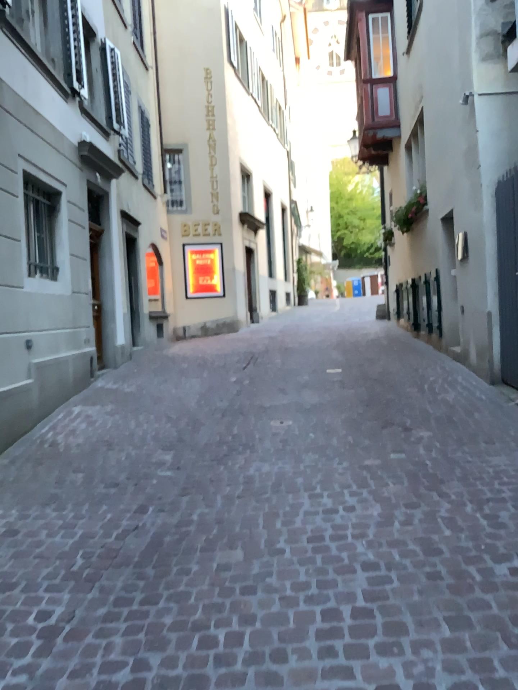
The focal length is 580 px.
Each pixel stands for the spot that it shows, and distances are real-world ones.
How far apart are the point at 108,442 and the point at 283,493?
76.0 inches

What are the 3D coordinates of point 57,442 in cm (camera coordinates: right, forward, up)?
(-167, 481, -87)

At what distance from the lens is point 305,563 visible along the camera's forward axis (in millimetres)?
2559

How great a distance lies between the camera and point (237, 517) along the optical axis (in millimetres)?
3160

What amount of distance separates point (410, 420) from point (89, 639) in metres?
3.29

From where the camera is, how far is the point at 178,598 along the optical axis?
93.9 inches

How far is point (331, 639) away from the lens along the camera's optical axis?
201cm

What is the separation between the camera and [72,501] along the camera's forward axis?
3.52 meters

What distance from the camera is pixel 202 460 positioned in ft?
13.9

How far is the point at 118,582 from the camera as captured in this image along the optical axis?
101 inches

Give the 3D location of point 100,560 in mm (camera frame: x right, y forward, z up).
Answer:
(-754, 2766, -1066)

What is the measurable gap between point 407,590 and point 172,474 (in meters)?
2.07

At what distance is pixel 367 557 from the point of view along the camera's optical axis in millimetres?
2553

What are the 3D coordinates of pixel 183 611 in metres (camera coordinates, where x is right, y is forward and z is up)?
(-0.29, 2.28, -1.08)

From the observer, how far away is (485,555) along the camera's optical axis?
2.48 metres

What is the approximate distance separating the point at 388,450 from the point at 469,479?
763 millimetres
